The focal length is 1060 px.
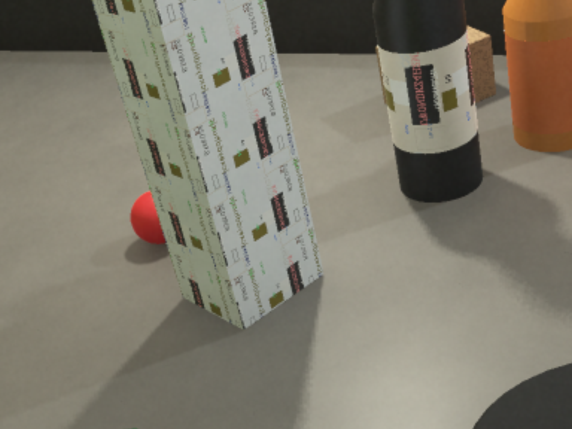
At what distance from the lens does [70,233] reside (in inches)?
32.67

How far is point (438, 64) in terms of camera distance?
0.707 metres

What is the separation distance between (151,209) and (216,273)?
0.121 metres

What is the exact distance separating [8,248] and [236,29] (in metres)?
0.324

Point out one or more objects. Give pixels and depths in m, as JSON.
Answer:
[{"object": "box", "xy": [210, 122], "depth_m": 0.610}, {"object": "bottle", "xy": [547, 49], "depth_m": 0.748}]

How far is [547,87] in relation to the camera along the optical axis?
76.3 cm

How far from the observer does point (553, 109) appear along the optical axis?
2.529 ft

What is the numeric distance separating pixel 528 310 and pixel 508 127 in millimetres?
235

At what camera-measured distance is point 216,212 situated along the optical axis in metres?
0.631

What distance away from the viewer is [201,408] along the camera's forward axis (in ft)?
2.021

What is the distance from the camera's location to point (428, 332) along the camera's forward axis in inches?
25.07

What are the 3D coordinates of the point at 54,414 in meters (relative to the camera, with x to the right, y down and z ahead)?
(-0.142, 0.123, 0.638)

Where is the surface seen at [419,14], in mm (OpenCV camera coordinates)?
(85, -128, 690)

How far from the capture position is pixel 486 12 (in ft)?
3.165
